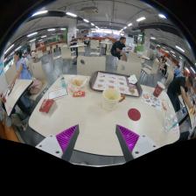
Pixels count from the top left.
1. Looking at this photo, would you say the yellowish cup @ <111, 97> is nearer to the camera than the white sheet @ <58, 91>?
yes
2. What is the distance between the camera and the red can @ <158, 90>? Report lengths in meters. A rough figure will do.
It's 0.49 m away.
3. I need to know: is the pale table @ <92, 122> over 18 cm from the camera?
yes
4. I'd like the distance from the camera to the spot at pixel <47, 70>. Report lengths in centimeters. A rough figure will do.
Close to 259 cm.
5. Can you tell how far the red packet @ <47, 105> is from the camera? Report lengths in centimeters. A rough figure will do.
That's 38 cm.
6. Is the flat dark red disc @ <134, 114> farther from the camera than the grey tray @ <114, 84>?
no
